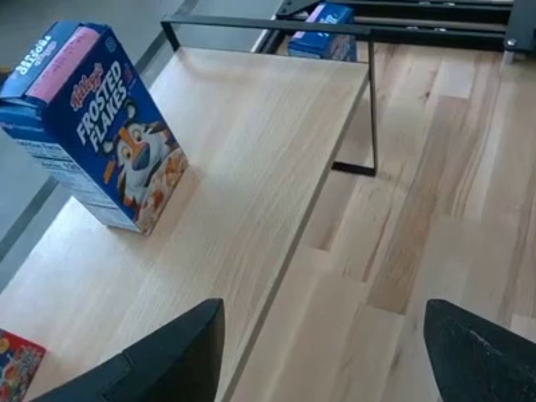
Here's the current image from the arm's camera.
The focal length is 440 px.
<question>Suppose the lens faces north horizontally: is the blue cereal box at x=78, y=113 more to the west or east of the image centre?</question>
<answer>west</answer>
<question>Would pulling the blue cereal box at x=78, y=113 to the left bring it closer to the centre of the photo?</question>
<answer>no</answer>
